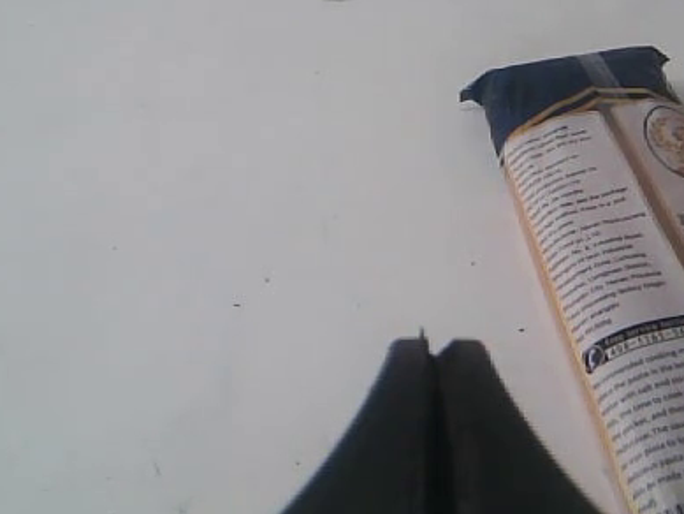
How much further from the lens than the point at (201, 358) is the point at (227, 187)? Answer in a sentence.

The offset in depth of the point at (227, 187) relative to the point at (201, 358) is 67 mm.

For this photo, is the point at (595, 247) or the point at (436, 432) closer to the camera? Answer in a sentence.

In this photo, of the point at (595, 247) and the point at (436, 432), the one closer to the camera is the point at (436, 432).

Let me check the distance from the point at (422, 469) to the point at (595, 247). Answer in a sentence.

In the real scene, the point at (422, 469) and the point at (595, 247) are separated by 224 mm, point to point.

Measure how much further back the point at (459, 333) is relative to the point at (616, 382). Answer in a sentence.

Along the depth axis, the point at (459, 333) lies beyond the point at (616, 382) by 51 mm.

